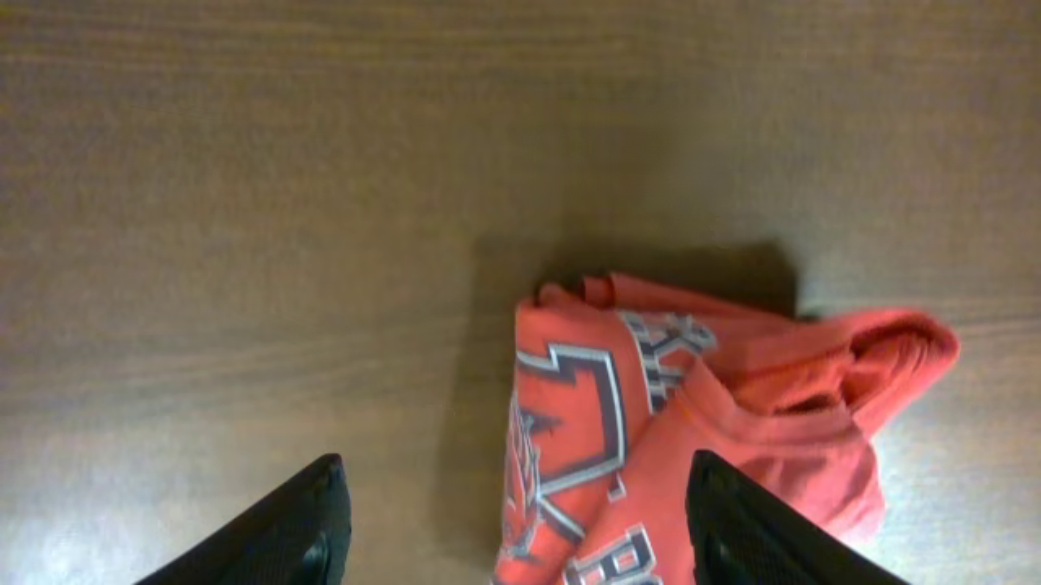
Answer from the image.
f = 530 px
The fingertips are 20.1 cm off the work surface.
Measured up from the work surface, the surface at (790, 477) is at 7.1 cm.
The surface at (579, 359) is 5.1 cm above the work surface.
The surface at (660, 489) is 7.4 cm above the work surface.
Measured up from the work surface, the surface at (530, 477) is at 5.4 cm.
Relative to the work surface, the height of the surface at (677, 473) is 7.2 cm.
